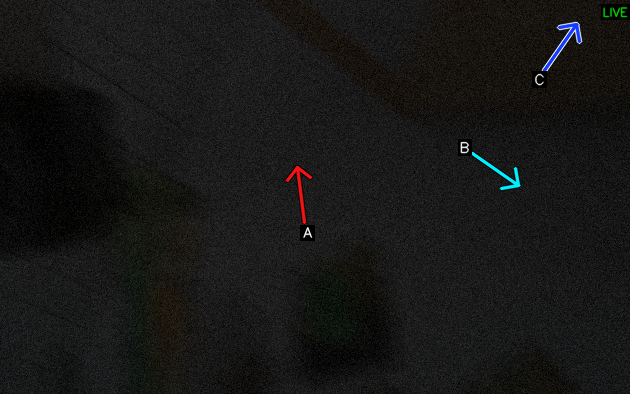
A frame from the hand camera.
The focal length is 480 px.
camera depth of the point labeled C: 34.3cm
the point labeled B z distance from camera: 34.7cm
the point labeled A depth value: 51.7cm
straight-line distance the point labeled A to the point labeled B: 22.1cm
